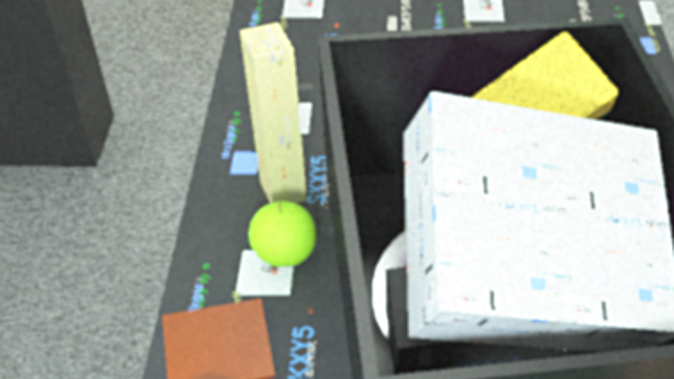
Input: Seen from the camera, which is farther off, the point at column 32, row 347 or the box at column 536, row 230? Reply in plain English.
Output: The point at column 32, row 347 is the more distant one.
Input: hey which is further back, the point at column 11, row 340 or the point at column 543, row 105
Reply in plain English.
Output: The point at column 11, row 340 is the more distant one.
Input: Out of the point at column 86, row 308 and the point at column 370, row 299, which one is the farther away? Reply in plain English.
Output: It's the point at column 86, row 308.
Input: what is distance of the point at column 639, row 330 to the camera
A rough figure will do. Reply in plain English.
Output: Around 0.6 meters.
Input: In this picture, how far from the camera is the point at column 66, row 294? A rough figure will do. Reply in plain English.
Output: Roughly 1.7 meters.
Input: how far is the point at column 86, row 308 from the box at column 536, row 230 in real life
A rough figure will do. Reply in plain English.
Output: roughly 1.2 meters
